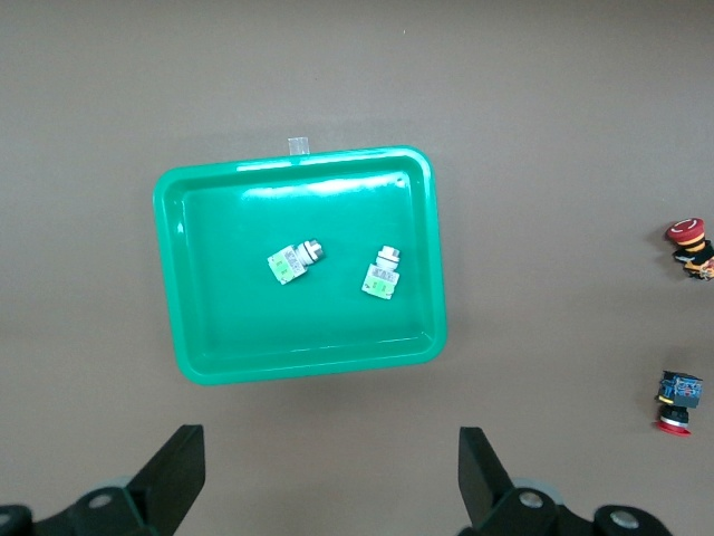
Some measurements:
jaw tip to the green tray at (243, 326) distance ... 41.1 centimeters.
